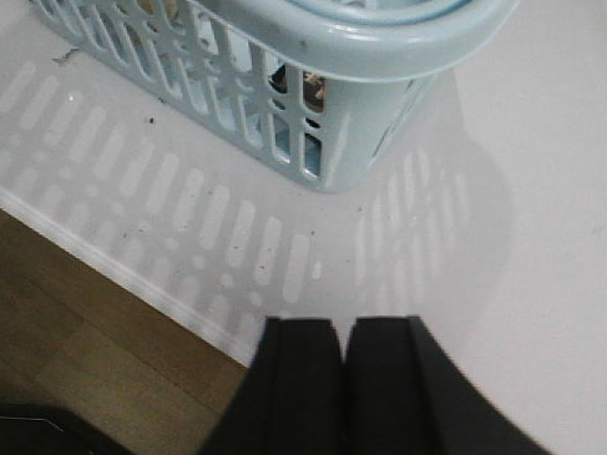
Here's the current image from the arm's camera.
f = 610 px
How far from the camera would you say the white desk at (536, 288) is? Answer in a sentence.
The white desk at (536, 288) has a depth from the camera of 36.3 centimetres.
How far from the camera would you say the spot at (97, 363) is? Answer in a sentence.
The spot at (97, 363) has a depth from the camera of 108.2 centimetres.
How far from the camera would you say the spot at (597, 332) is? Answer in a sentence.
The spot at (597, 332) has a depth from the camera of 35.4 centimetres.
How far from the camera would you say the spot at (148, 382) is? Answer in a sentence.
The spot at (148, 382) has a depth from the camera of 107.2 centimetres.
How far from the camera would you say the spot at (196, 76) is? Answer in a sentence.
The spot at (196, 76) has a depth from the camera of 35.1 centimetres.
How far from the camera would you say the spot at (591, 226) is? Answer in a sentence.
The spot at (591, 226) has a depth from the camera of 38.0 centimetres.
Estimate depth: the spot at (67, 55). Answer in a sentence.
The photo places the spot at (67, 55) at a depth of 40.8 centimetres.
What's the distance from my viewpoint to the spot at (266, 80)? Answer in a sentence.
Along the camera's viewing axis, the spot at (266, 80) is 28.1 centimetres out.
